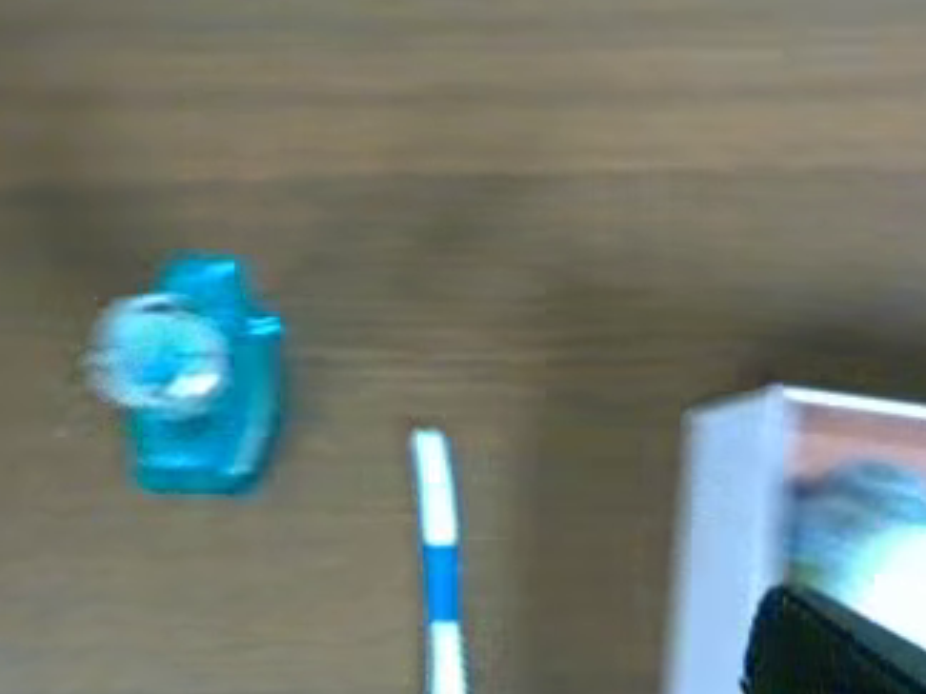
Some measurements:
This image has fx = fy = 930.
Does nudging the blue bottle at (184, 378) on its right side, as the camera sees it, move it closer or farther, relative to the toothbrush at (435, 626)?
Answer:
Farther.
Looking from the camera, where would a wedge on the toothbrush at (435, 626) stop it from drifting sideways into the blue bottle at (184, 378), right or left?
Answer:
Left.
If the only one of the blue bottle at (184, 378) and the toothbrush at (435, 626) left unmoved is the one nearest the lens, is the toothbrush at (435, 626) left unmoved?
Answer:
No.
